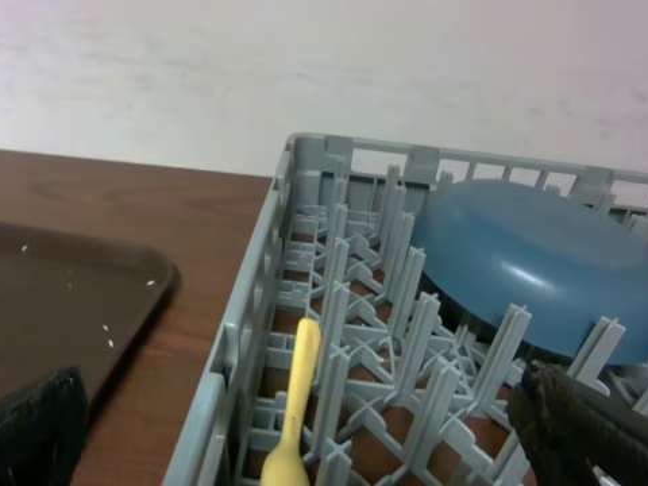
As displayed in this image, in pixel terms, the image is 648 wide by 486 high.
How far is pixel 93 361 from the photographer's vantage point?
296mm

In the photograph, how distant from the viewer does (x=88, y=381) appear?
28.1 cm

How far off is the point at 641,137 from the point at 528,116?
0.475 feet

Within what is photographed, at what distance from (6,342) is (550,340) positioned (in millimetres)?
372

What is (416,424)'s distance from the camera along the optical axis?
0.242 metres

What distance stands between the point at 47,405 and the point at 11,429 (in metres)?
0.010

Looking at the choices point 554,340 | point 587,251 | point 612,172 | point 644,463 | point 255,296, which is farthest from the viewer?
point 612,172

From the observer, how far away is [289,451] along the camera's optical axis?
232 mm

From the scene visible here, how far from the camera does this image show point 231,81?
1.769 feet

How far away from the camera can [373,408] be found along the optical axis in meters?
0.278

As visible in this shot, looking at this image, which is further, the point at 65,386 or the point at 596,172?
the point at 596,172

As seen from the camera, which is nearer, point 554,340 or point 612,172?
point 554,340

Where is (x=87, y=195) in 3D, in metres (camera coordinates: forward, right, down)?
(0.500, -0.282, -0.057)

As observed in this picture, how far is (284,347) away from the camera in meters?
0.319

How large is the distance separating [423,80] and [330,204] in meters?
0.194

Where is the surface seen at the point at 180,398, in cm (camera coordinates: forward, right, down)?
(28.3, -9.5, 10.3)

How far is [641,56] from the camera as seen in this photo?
1.721ft

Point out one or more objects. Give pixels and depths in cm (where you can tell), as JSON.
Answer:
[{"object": "dark blue plate", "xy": [540, 263], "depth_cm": 29.8}, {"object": "grey rack", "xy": [257, 311]}, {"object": "pale yellow spoon", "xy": [300, 392], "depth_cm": 26.7}]
